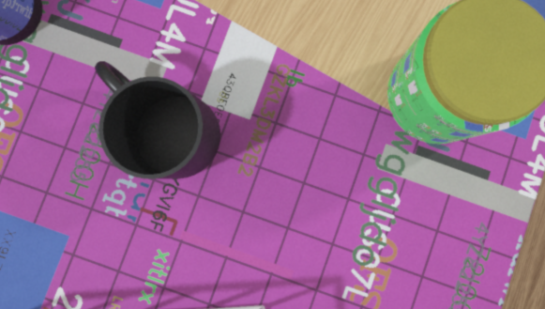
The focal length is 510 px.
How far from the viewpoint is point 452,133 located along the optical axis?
34.1 cm

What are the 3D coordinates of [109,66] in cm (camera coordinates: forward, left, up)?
(40.2, 12.5, 6.8)

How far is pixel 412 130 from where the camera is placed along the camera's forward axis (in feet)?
1.31

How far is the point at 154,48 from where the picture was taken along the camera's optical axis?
1.470 ft

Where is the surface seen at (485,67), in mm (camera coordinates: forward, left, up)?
(290, -127, 52)

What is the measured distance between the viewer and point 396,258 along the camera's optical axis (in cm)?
42.5

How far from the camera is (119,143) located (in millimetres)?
399

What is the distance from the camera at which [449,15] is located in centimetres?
29.3

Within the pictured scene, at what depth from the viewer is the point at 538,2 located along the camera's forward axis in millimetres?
426

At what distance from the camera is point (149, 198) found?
44.2 centimetres

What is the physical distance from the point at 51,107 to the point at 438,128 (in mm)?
323

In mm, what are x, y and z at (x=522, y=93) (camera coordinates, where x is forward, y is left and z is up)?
(288, -148, 36)

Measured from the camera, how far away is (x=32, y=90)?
0.45 m
